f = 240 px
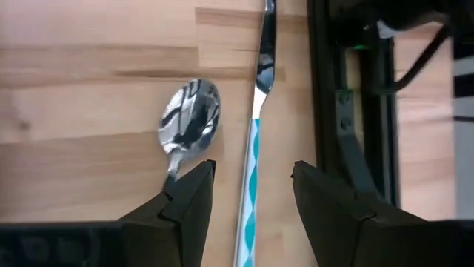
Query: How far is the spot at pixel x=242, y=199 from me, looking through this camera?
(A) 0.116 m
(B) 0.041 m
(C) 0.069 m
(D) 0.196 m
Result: (D) 0.196 m
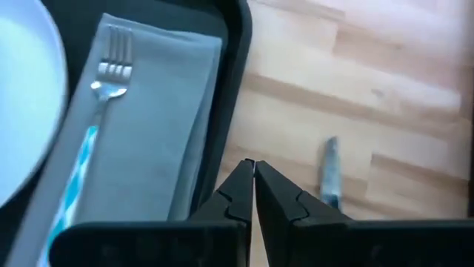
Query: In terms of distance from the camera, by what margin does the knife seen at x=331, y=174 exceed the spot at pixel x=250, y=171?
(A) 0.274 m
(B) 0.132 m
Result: (B) 0.132 m
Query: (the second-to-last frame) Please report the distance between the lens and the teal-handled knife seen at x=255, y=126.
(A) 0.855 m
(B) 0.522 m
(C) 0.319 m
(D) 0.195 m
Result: (D) 0.195 m
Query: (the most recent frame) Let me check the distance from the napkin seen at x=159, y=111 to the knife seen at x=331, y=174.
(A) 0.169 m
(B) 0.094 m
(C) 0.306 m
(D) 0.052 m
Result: (A) 0.169 m
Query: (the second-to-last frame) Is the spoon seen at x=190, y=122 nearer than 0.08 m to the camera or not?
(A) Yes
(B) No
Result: (B) No
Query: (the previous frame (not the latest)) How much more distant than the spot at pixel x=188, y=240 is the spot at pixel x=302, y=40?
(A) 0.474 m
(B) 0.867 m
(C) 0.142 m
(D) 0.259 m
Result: (C) 0.142 m
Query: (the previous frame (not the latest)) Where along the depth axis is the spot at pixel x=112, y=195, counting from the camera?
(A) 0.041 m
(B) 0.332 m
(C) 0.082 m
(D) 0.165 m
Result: (D) 0.165 m
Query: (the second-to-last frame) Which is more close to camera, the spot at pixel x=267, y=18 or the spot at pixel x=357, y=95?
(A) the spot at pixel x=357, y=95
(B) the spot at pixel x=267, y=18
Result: (B) the spot at pixel x=267, y=18
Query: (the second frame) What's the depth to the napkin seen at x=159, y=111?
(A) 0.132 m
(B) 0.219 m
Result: (B) 0.219 m
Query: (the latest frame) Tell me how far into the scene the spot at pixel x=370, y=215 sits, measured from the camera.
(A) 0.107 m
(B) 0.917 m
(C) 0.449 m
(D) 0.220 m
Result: (D) 0.220 m
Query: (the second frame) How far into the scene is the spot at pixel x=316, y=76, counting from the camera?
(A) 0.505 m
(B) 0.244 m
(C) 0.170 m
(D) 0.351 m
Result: (B) 0.244 m
